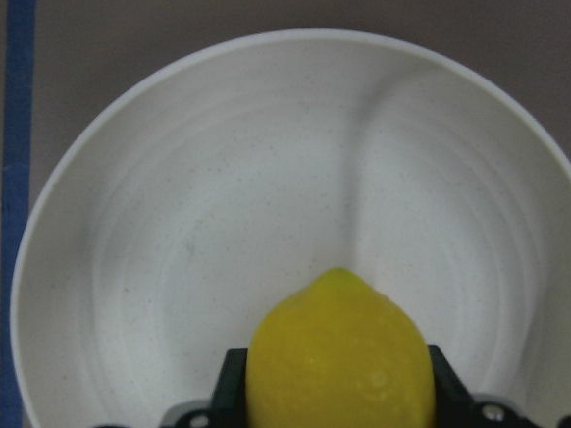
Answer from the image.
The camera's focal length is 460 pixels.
1. What depth does the camera see pixel <356, 154> at? Roughly is fine. Don't use digits.
sixteen centimetres
2. Find the distance between pixel <315, 15> and the camera. Roughly is fine. Don't use digits.
sixteen centimetres
3. How far into the scene is pixel <456, 173>, counting from the camera? Roughly is fine. Don't use digits.
sixteen centimetres
4. What's the z-distance of pixel <251, 273> from the camera? Roughly is fine. Don't use digits.
seventeen centimetres
5. For this image, determine the depth of pixel <150, 98>. Roughly is fine. Don't use digits.
fourteen centimetres
6. How far is pixel <456, 173> located from pixel <356, 154>? Roughly is fine. Don't use digits.
four centimetres
